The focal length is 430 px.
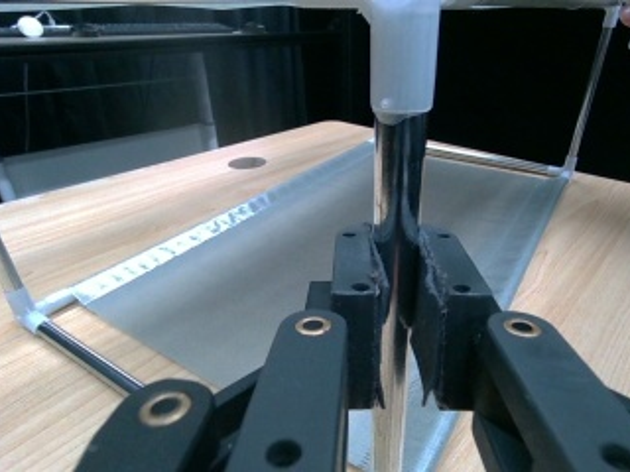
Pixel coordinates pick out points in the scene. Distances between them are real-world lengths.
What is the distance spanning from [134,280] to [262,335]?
125 mm

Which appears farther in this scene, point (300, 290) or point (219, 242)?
point (219, 242)

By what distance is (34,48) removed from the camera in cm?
108.4

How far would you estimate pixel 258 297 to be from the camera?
0.309m

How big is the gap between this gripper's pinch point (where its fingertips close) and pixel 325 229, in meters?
0.288

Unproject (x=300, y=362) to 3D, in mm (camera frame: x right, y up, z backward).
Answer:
(-2, -19, -63)

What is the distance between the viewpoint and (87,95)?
169.8cm

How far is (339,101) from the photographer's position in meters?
1.574

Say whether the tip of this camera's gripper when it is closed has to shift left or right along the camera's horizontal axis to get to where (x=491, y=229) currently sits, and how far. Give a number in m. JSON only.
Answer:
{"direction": "right", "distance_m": 0.146}

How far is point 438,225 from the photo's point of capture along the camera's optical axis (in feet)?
1.309

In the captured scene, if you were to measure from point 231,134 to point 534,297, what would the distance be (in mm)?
1828

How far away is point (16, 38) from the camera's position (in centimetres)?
119.3

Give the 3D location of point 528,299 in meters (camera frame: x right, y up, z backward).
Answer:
(0.151, -0.045, -0.290)

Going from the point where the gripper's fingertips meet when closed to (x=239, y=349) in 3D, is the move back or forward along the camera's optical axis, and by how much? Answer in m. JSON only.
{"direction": "forward", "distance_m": 0.152}

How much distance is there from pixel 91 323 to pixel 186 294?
0.061 metres

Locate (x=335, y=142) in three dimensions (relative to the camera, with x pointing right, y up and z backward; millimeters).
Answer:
(33, 144, -658)

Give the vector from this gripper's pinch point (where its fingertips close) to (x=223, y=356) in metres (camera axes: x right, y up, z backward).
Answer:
(-0.073, -0.064, -0.146)

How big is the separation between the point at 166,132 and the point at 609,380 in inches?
70.75

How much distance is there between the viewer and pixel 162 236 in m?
0.399

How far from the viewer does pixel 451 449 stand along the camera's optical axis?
19.5 centimetres

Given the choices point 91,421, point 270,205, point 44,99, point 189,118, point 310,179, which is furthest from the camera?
point 189,118

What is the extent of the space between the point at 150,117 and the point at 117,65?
21.7 centimetres

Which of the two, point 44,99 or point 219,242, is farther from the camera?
point 44,99

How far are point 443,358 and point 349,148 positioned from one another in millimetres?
573

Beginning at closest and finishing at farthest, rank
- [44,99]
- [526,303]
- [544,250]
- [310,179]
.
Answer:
[526,303]
[544,250]
[310,179]
[44,99]

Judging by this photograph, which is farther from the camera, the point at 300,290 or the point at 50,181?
the point at 50,181

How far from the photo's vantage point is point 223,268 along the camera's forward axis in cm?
34.6
